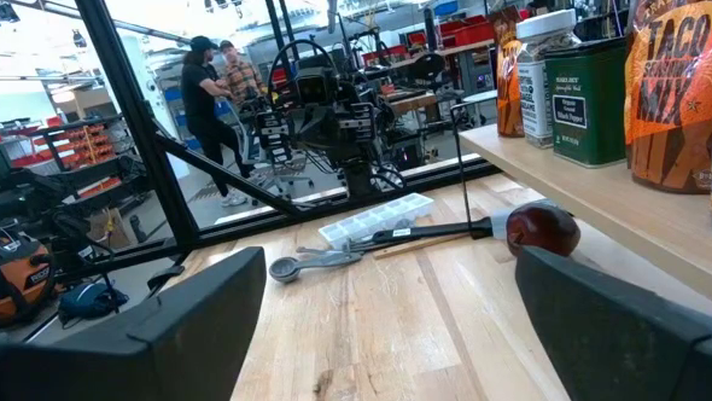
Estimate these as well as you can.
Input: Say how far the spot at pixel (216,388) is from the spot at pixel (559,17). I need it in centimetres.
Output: 34.9 centimetres.
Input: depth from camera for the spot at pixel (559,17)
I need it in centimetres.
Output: 30.7 centimetres.
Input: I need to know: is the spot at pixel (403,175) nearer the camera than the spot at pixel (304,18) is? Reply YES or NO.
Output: YES.
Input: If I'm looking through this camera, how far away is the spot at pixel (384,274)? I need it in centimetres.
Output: 50.2 centimetres.
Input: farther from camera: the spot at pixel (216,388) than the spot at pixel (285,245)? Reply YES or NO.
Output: NO.
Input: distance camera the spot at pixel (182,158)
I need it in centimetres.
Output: 72.6 centimetres.
